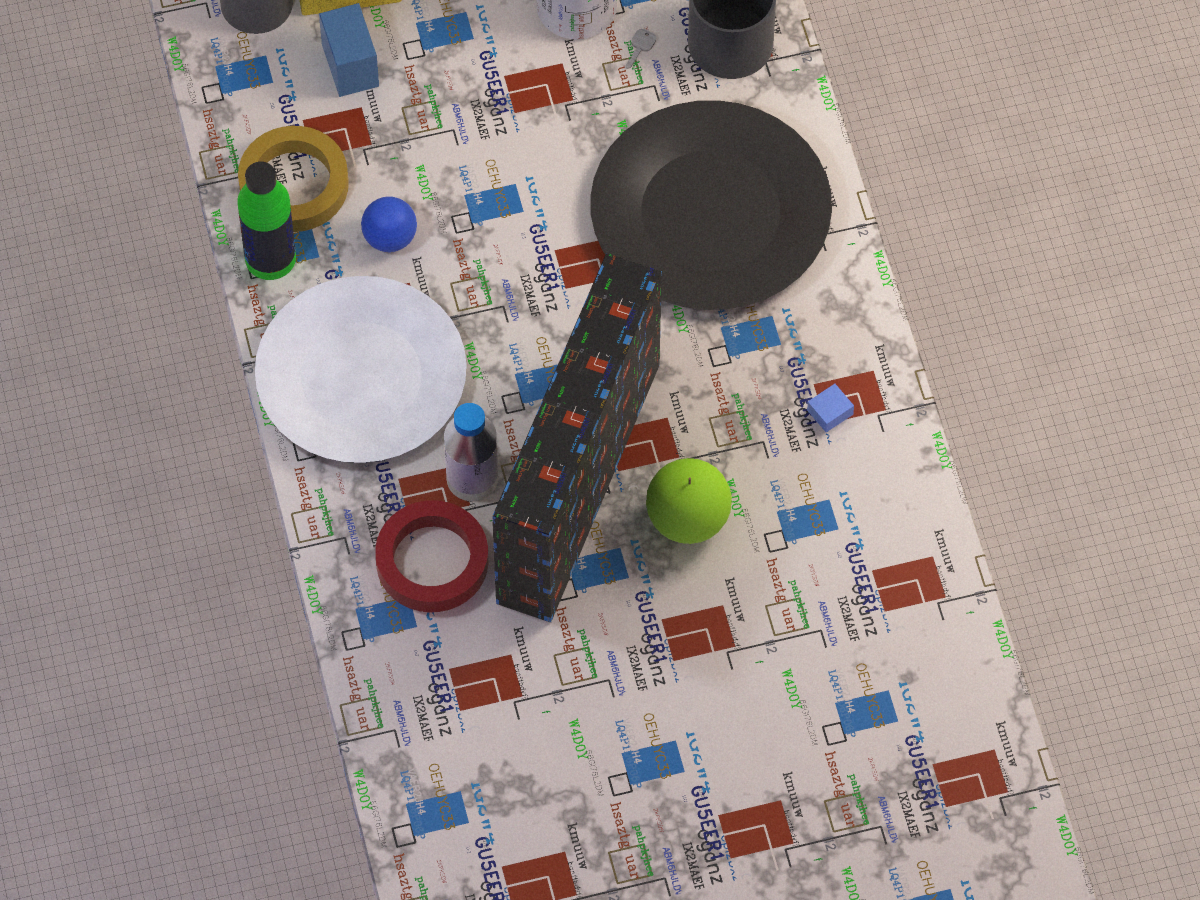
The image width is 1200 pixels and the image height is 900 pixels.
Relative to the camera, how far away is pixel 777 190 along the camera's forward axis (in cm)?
496.9

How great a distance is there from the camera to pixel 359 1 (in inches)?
199.22

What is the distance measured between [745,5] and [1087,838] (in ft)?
3.314

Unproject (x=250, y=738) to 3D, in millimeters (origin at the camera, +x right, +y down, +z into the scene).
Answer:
(-386, 319, 5419)

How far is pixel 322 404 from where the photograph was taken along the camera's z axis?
191.25 inches

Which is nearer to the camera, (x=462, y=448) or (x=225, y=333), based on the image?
(x=462, y=448)

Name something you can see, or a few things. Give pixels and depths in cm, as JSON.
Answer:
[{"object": "plate", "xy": [713, 203], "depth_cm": 496.3}, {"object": "key", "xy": [641, 44], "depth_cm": 504.9}]

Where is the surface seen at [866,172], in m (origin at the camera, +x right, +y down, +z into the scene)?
(0.312, -0.325, 5.750)

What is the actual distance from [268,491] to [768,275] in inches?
34.32

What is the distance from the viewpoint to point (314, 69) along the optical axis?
5039 millimetres

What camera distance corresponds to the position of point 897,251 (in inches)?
224.46

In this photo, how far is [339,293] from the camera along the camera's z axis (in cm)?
490.2

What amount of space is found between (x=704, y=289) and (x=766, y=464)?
0.656ft

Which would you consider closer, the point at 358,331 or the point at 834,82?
the point at 358,331

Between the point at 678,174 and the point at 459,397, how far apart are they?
1.125 ft

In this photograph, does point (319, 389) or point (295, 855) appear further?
point (295, 855)

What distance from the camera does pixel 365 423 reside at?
4.848 metres

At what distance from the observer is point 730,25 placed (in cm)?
505.9
